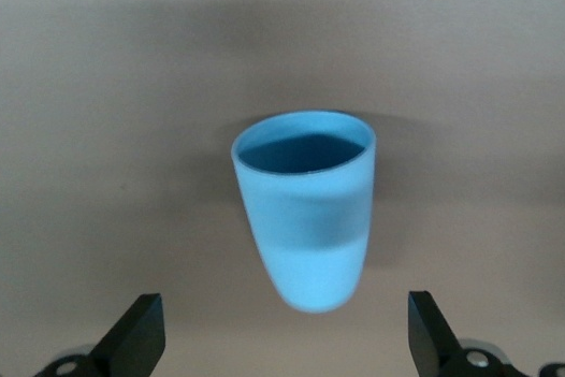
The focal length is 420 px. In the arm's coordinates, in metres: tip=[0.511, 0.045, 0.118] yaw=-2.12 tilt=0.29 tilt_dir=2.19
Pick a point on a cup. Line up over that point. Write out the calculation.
Cup: at (309, 213)
Where the gripper would land: (303, 227)
Gap right in the image ≈ 0.003 m
Gap up in the image ≈ 0.008 m
Image right, in the arm's axes = (cos(yaw), sin(yaw)) = (cos(-2.12), sin(-2.12)) = (-0.522, -0.853)
Image up, in the arm's axes = (-sin(yaw), cos(yaw)) = (0.853, -0.522)
Move = gap right * image right + gap up * image up = 0.003 * (-0.522, -0.853) + 0.008 * (0.853, -0.522) = (0.005, -0.007) m
Target = tip + move = (0.511, 0.045) + (0.005, -0.007) = (0.516, 0.038) m
Length of the move = sqrt(0.005^2 + (-0.007)^2) = 0.009 m
Lined up to begin with (within 0.02 m)? 0.009 < 0.02, so yes
